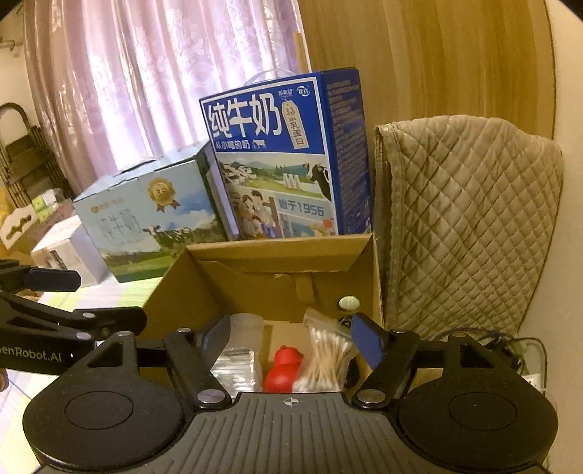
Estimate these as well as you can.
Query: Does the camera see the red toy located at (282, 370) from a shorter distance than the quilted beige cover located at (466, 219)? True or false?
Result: true
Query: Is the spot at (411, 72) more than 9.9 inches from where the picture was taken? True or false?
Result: true
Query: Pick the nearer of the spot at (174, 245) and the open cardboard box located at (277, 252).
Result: The open cardboard box located at (277, 252) is closer to the camera.
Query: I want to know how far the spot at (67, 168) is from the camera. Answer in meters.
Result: The spot at (67, 168) sits about 1.388 meters away.
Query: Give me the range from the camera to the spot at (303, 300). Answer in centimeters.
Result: I'd estimate 31.1 centimeters.
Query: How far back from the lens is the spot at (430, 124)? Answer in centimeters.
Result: About 34.3 centimeters from the camera.
